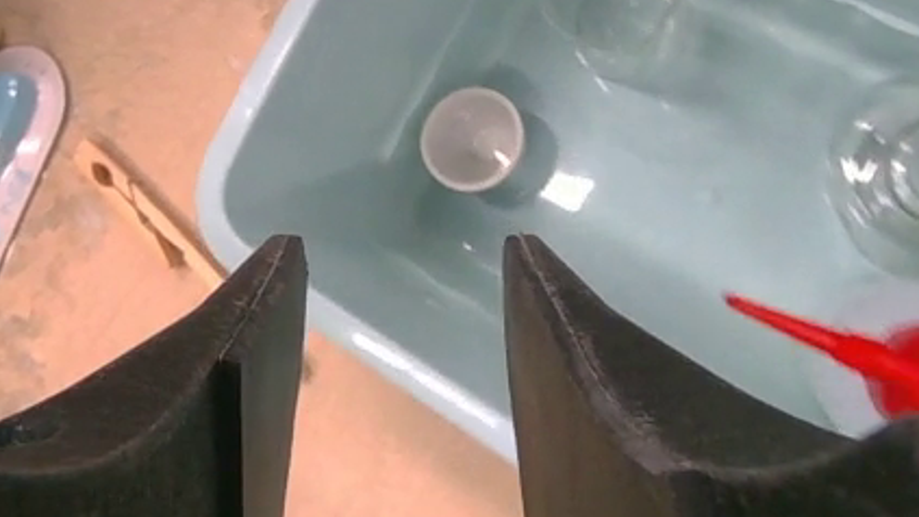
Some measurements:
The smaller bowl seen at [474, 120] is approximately 0.046m in width.
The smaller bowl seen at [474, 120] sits 0.416m from the camera.
